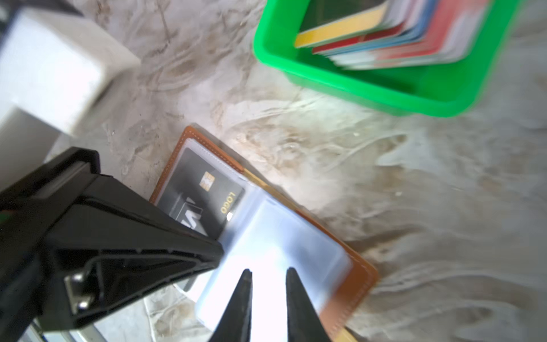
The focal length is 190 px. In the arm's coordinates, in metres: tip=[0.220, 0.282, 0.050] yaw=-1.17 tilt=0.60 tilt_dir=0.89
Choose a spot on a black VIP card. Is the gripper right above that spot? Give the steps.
Black VIP card: at (200, 196)
Going straight down, the gripper lands at: (284, 258)
Error right in the picture ≈ -0.059 m
Error up in the picture ≈ 0.035 m
Picture right, in the arm's axes = (cos(yaw), sin(yaw)) = (cos(-1.17), sin(-1.17)) = (0.390, -0.921)
Picture up, in the arm's axes = (-sin(yaw), cos(yaw)) = (0.921, 0.390)
Move = error right · picture right + error up · picture up = -0.059 · (0.390, -0.921) + 0.035 · (0.921, 0.390) = (0.009, 0.068) m
New position = tip + move = (0.220, 0.282) + (0.009, 0.068) = (0.229, 0.350) m
Length of the move = √(0.009² + 0.068²) = 0.069 m
Lined up (within 0.02 m)? 0.069 ≥ 0.02, so no
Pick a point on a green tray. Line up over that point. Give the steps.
Green tray: at (453, 89)
Going straight down, the gripper lands at: (284, 258)
Error right in the picture ≈ 0.076 m
Error up in the picture ≈ 0.081 m
Picture right, in the arm's axes = (cos(yaw), sin(yaw)) = (cos(-1.17), sin(-1.17)) = (0.390, -0.921)
Picture up, in the arm's axes = (-sin(yaw), cos(yaw)) = (0.921, 0.390)
Move = error right · picture right + error up · picture up = 0.076 · (0.390, -0.921) + 0.081 · (0.921, 0.390) = (0.104, -0.038) m
New position = tip + move = (0.220, 0.282) + (0.104, -0.038) = (0.324, 0.244) m
Length of the move = √(0.104² + (-0.038)²) = 0.111 m
Already lined up (within 0.02 m)? 0.111 ≥ 0.02, so no
